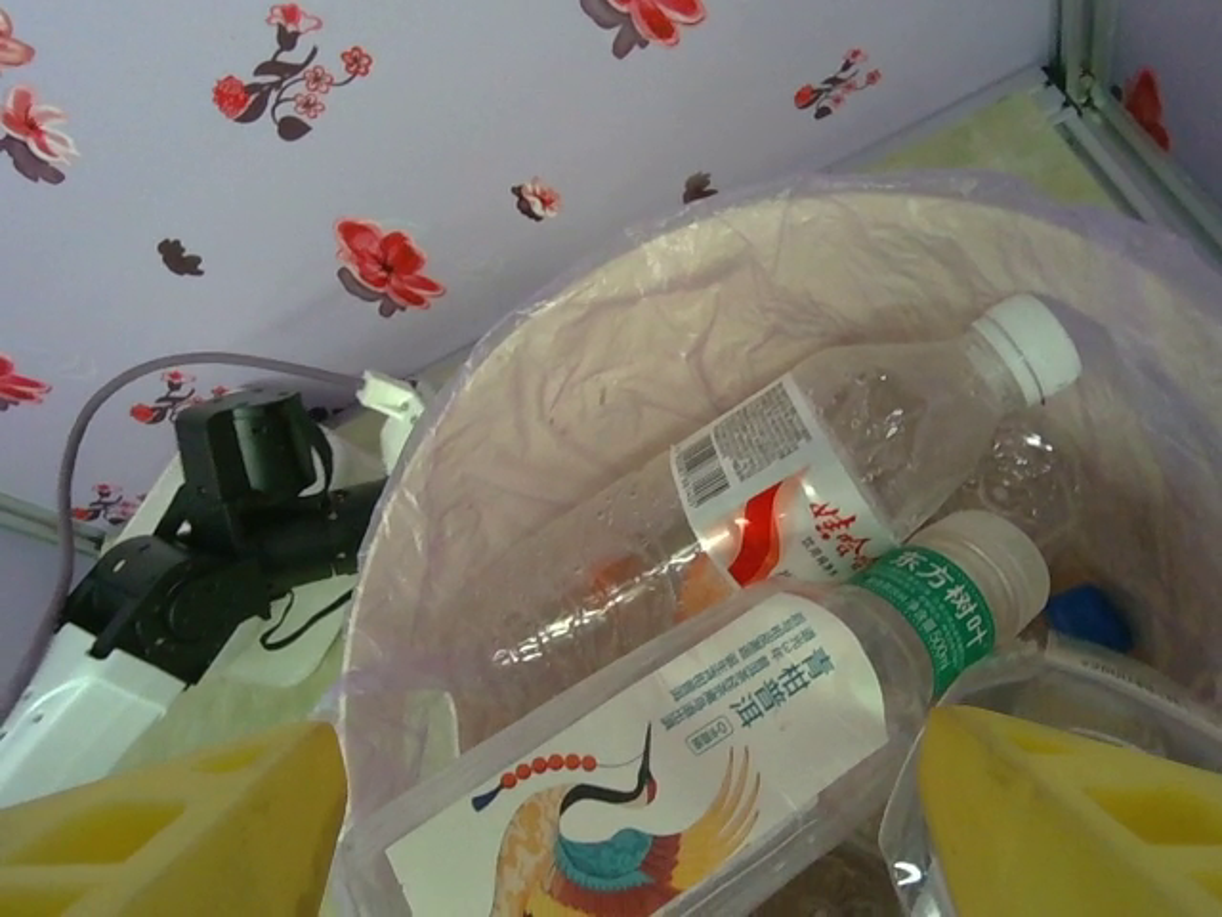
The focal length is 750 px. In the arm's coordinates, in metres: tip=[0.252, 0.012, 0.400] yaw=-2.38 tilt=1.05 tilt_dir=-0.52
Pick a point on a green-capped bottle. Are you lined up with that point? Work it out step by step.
Green-capped bottle: at (764, 707)
Where the gripper would land if it went straight down: (825, 818)
Offset right in the picture: about -0.009 m
Offset up in the picture: about 0.024 m
Picture right, in the arm's axes = (cos(yaw), sin(yaw)) = (cos(-2.38), sin(-2.38)) = (-0.724, -0.690)
Picture up, in the arm's axes = (-sin(yaw), cos(yaw)) = (0.690, -0.724)
Move = offset right * picture right + offset up * picture up = -0.009 * (-0.724, -0.690) + 0.024 * (0.690, -0.724) = (0.023, -0.011) m
Target = tip + move = (0.252, 0.012) + (0.023, -0.011) = (0.275, 0.001) m
Distance to move = sqrt(0.023^2 + (-0.011)^2) = 0.025 m
Lined up (within 0.02 m)? 0.025 >= 0.02, so no
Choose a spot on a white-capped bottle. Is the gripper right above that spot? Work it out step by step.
White-capped bottle: at (802, 501)
Where the gripper would land if it went straight down: (825, 818)
Offset right in the picture: about 0.003 m
Offset up in the picture: about 0.086 m
Picture right, in the arm's axes = (cos(yaw), sin(yaw)) = (cos(-2.38), sin(-2.38)) = (-0.724, -0.690)
Picture up, in the arm's axes = (-sin(yaw), cos(yaw)) = (0.690, -0.724)
Move = offset right * picture right + offset up * picture up = 0.003 * (-0.724, -0.690) + 0.086 * (0.690, -0.724) = (0.057, -0.064) m
Target = tip + move = (0.252, 0.012) + (0.057, -0.064) = (0.309, -0.052) m
Distance to move = sqrt(0.057^2 + (-0.064)^2) = 0.086 m
Lined up (within 0.02 m)? 0.086 >= 0.02, so no
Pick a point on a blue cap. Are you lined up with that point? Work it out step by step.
Blue cap: at (1089, 612)
Where the gripper would land if it went straight down: (825, 818)
Offset right in the picture: about 0.074 m
Offset up in the picture: about 0.068 m
Picture right, in the arm's axes = (cos(yaw), sin(yaw)) = (cos(-2.38), sin(-2.38)) = (-0.724, -0.690)
Picture up, in the arm's axes = (-sin(yaw), cos(yaw)) = (0.690, -0.724)
Move = offset right * picture right + offset up * picture up = 0.074 * (-0.724, -0.690) + 0.068 * (0.690, -0.724) = (-0.007, -0.100) m
Target = tip + move = (0.252, 0.012) + (-0.007, -0.100) = (0.245, -0.088) m
Distance to move = sqrt((-0.007)^2 + (-0.100)^2) = 0.100 m
Lined up (within 0.02 m)? 0.100 >= 0.02, so no
